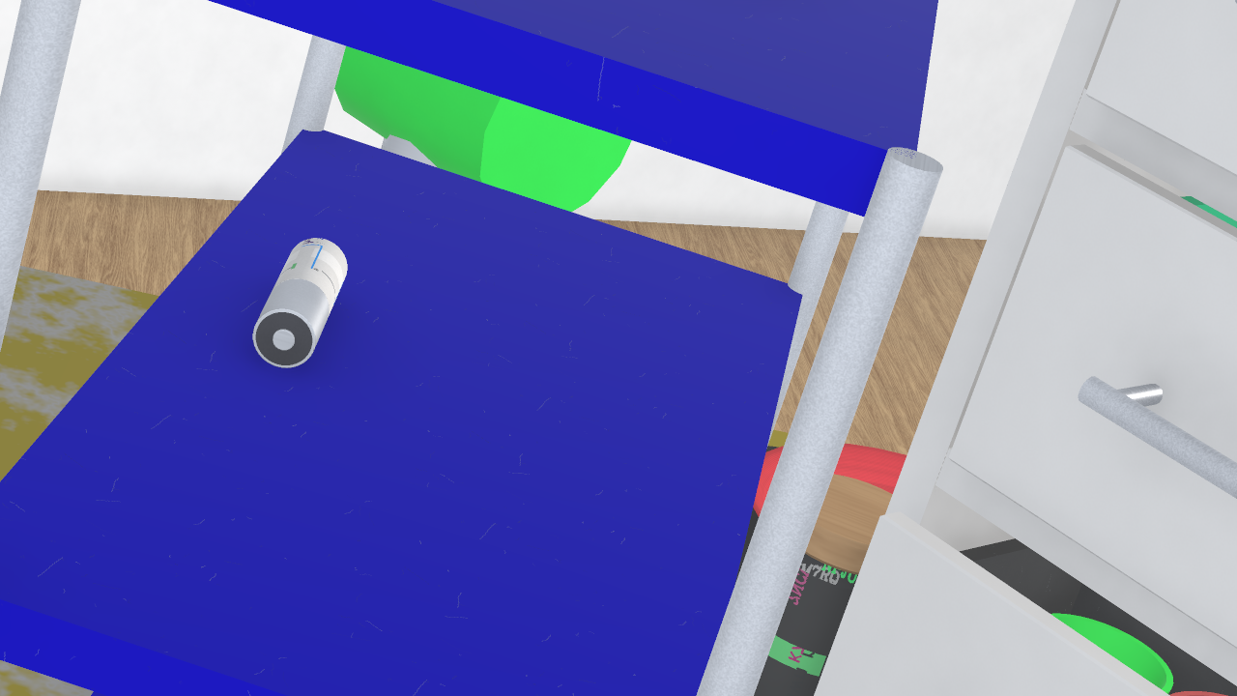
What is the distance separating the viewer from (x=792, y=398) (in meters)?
3.872

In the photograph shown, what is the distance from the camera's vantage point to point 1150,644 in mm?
1235

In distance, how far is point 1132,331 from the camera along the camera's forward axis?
42.48 inches

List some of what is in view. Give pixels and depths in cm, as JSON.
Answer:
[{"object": "battery", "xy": [300, 303], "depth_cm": 95.0}]

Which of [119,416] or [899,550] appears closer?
[119,416]

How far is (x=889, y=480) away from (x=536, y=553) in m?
0.663

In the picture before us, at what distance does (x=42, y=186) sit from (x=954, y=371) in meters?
2.771

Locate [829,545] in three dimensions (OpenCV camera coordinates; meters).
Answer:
(0.090, 0.084, 1.220)

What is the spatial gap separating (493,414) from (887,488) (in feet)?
1.925

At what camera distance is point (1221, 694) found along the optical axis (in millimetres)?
1190

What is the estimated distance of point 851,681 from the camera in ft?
3.758

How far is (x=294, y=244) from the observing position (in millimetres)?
1051

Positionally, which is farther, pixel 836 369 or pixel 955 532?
pixel 955 532

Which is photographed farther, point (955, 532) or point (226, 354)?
point (955, 532)

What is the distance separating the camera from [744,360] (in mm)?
1076

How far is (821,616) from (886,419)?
2.690 metres

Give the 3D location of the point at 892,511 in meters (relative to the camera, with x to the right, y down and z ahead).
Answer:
(0.113, 0.067, 1.180)

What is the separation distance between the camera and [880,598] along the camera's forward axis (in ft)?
3.713
